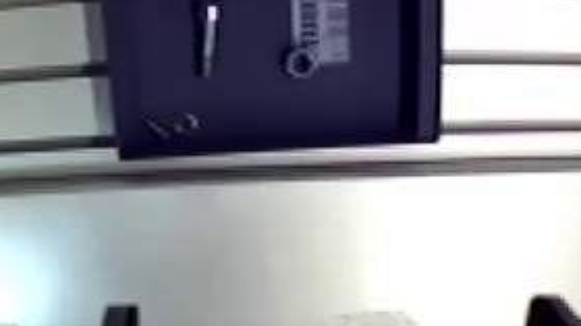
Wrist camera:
depth of the black tray at (380,90): 52.7 cm
distance from camera to the slim metal bolt at (208,28): 49.4 cm
the point at (239,196) distance to camera: 53.8 cm
the point at (384,279) depth from viewpoint: 57.3 cm
